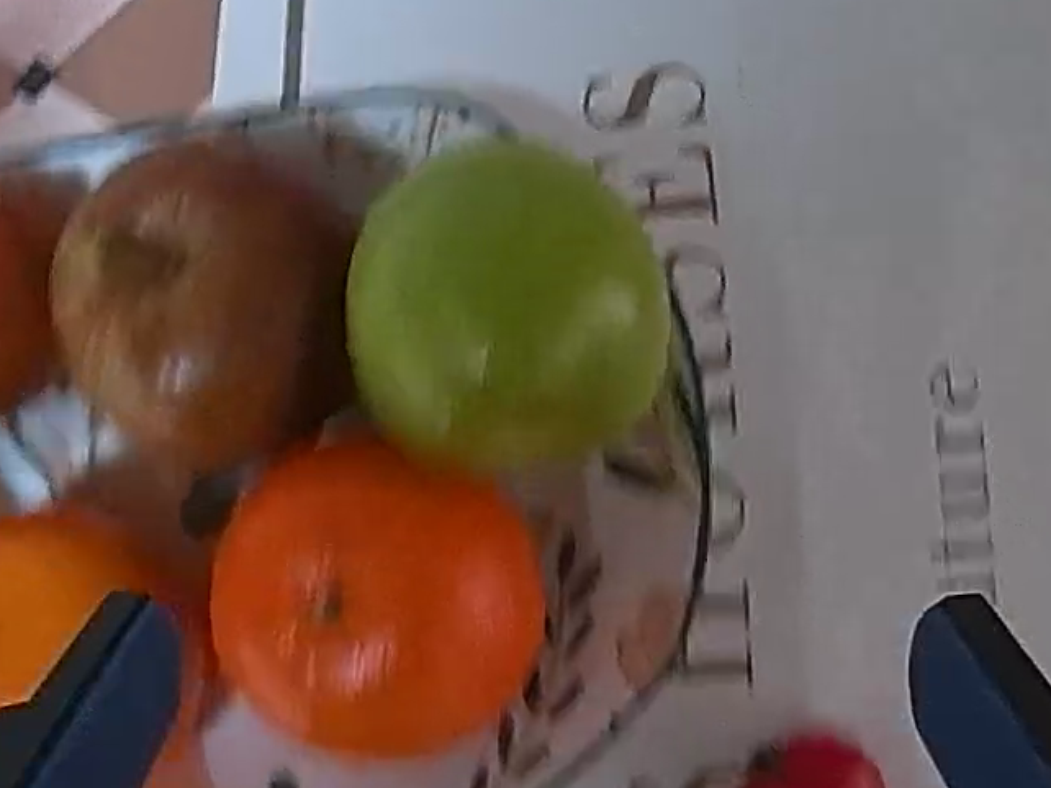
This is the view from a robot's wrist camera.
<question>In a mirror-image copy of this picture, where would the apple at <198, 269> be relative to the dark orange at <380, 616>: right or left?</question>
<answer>Right.</answer>
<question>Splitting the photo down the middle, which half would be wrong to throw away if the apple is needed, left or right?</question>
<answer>Left.</answer>
